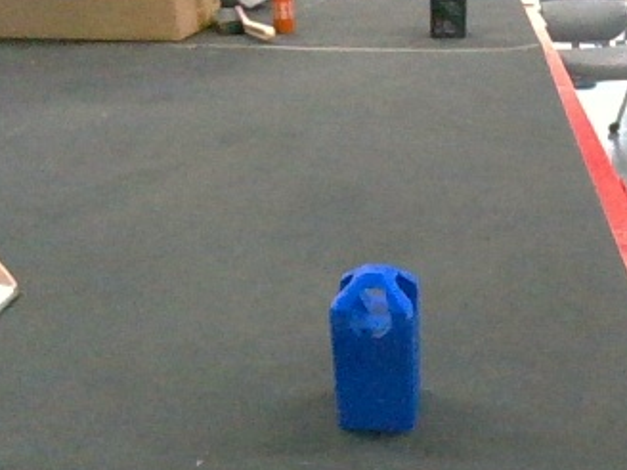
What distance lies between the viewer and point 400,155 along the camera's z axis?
939mm

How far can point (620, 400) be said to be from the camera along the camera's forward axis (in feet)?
1.496

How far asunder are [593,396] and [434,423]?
0.107 meters

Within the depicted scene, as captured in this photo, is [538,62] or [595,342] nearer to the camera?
[595,342]

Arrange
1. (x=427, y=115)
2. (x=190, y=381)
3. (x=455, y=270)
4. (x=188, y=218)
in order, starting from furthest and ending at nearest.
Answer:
(x=427, y=115) → (x=188, y=218) → (x=455, y=270) → (x=190, y=381)

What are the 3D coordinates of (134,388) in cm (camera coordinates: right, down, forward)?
(-11.6, 10.2, 51.1)

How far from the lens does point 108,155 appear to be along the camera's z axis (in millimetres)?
985

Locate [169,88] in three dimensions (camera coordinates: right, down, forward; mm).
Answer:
(-223, -226, 1280)

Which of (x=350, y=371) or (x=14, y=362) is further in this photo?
(x=14, y=362)

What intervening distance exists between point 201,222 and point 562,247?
1.152ft

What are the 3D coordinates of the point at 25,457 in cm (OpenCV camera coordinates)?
(-16.5, 13.0, 45.4)

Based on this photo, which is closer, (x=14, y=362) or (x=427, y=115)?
(x=14, y=362)

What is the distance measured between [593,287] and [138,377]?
0.358m

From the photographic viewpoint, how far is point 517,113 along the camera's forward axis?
107.4 cm

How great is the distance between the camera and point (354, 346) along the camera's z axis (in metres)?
0.423

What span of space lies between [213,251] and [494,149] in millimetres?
401

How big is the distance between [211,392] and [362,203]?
13.84 inches

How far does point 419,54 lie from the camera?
1.457 meters

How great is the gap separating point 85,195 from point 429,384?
0.510m

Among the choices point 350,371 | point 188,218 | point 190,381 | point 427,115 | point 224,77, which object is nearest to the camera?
point 350,371

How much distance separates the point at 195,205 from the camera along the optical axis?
821 millimetres

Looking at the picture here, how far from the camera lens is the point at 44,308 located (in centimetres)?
62.6

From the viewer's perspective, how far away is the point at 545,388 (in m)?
0.473
